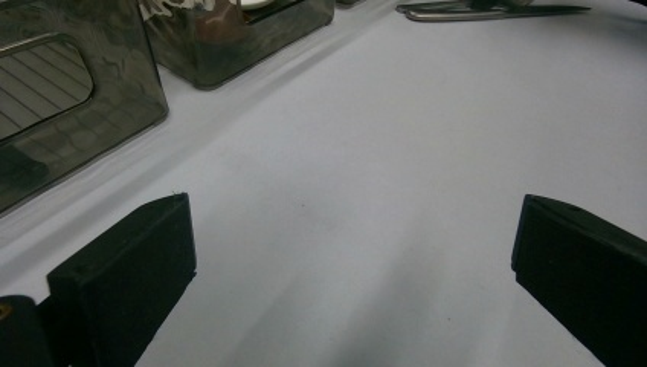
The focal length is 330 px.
Out of point [246, 57] and point [534, 347], the one further from the camera is point [246, 57].
The picture puts point [333, 77] at a depth of 0.239 m.
Looking through the camera, point [528, 153] is about 0.211 m away.
The scene depth at point [379, 165] is 0.189 m.
